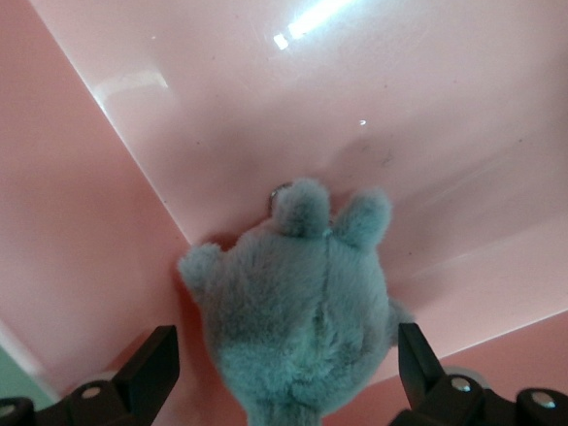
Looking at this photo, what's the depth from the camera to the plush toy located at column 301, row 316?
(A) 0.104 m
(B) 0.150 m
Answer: B
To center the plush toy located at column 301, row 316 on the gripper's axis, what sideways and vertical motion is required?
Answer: Right by 0.006 m / up by 0.013 m
